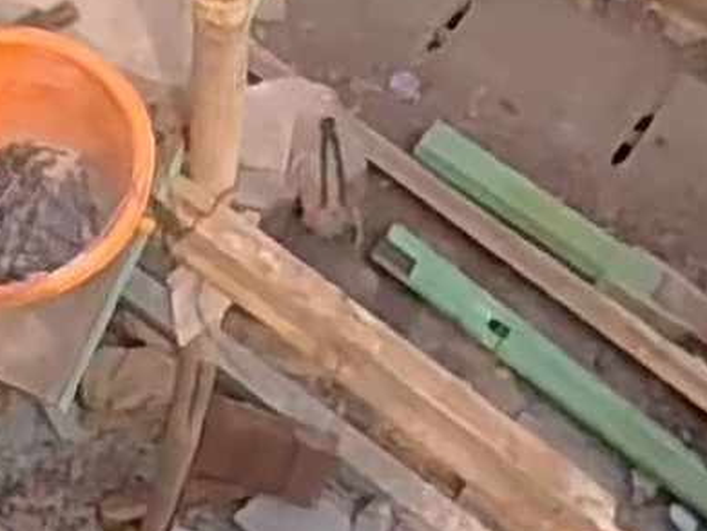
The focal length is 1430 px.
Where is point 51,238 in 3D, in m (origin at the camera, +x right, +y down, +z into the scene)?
(-0.306, -0.028, 1.432)

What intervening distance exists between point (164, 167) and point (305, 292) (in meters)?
0.20

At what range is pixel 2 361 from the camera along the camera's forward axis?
1417 millimetres

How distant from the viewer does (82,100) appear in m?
1.34

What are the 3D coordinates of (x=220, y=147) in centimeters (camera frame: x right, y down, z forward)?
(-13.5, -12.0, 144.1)

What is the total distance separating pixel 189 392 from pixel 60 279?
42.81 inches

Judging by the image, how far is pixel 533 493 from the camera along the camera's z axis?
146.4 cm

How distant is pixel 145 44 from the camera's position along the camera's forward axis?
4.963 ft

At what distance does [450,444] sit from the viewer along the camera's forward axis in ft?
4.88

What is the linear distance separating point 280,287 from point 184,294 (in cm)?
19.8

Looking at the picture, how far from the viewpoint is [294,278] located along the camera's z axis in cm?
149.6

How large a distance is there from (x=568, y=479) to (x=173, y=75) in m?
0.59

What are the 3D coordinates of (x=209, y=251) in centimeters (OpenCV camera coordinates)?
(-15.4, -1.5, 151.9)

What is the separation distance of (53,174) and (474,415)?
49.4cm

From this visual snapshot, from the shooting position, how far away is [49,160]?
4.764 feet

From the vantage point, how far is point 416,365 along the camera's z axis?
1475 mm

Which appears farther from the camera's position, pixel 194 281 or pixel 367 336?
pixel 194 281

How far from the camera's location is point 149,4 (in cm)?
154.1

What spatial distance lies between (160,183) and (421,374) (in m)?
0.34

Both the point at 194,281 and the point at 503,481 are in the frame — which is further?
the point at 194,281
